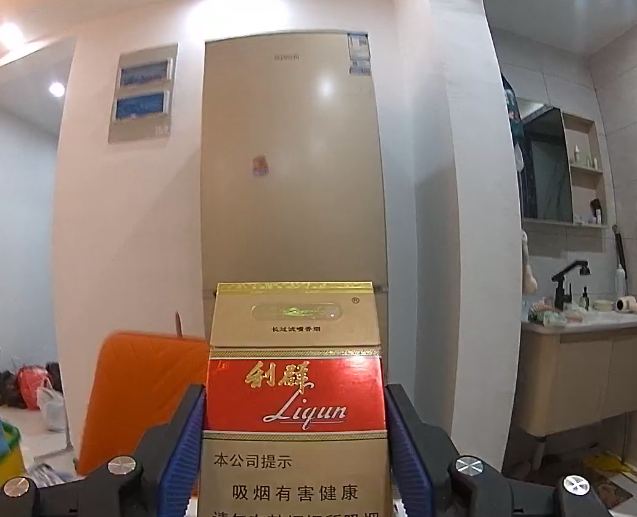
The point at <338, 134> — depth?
About 106.4 centimetres.
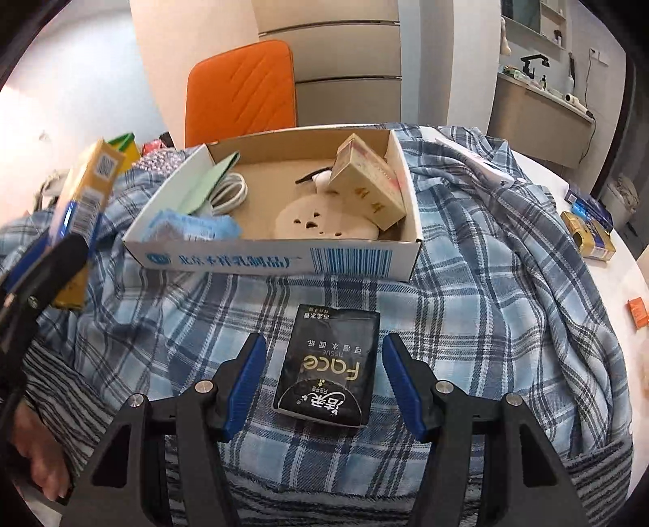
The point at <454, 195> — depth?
About 21.7 centimetres.
